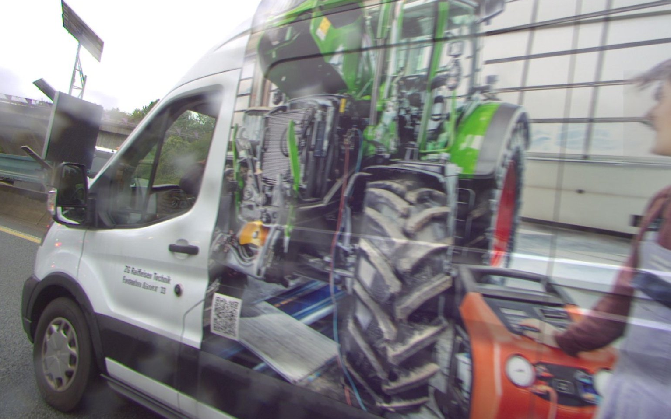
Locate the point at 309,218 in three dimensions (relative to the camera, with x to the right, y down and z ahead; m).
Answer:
(-0.10, 0.03, 1.71)

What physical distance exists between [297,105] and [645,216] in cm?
134

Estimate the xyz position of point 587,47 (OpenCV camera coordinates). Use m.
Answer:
(0.71, -0.44, 1.19)

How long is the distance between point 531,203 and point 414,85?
554 millimetres

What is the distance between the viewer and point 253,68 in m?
2.12

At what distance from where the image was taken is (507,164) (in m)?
1.38

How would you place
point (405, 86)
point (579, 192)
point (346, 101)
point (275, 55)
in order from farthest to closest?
point (275, 55)
point (346, 101)
point (405, 86)
point (579, 192)

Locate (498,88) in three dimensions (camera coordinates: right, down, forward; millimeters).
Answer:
(506, -363, 1323)

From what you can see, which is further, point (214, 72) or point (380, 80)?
point (214, 72)

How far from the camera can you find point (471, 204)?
134cm

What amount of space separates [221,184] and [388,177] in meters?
0.93

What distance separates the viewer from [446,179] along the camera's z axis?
57.5 inches

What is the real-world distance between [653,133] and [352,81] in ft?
3.45

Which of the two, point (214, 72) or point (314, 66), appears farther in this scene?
point (214, 72)

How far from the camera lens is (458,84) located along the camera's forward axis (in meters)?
1.55

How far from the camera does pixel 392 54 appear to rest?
5.20 ft

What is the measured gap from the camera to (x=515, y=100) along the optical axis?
4.08 feet

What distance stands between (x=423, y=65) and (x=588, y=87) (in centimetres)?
54

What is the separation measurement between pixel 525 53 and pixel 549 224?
0.62 meters

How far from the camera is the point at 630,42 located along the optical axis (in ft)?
3.67

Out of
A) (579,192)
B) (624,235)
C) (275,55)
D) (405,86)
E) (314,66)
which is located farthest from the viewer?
(275,55)

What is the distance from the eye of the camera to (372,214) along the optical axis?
1.57 meters

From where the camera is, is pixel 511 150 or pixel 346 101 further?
pixel 346 101
